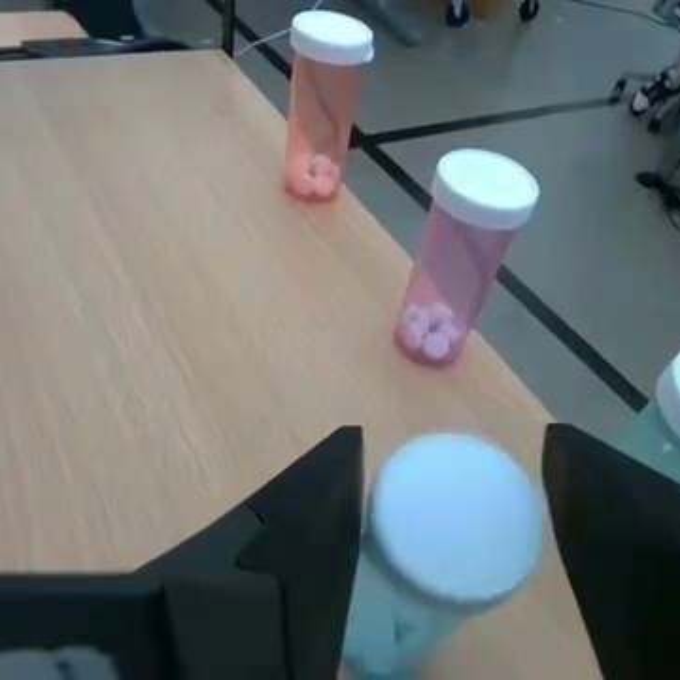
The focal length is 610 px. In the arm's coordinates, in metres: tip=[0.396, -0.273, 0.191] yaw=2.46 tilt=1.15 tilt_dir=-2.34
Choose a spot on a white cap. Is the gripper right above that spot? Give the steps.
White cap: pixel (446, 514)
Going straight down, the gripper lands at: (452, 447)
Error right in the picture: about -0.005 m
Error up in the picture: about -0.018 m
Picture right, in the arm's axes = (cos(yaw), sin(yaw)) = (cos(2.46), sin(2.46)) = (-0.777, 0.630)
Picture up, in the arm's axes = (-sin(yaw), cos(yaw)) = (-0.630, -0.777)
Move = error right * picture right + error up * picture up = -0.005 * (-0.777, 0.630) + (-0.018) * (-0.630, -0.777) = (0.015, 0.011) m
Goal = tip + move = (0.396, -0.273) + (0.015, 0.011) = (0.411, -0.262) m
Length of the move = sqrt(0.015^2 + 0.011^2) = 0.019 m
Lined up (within 0.02 m)? 0.019 < 0.02, so yes
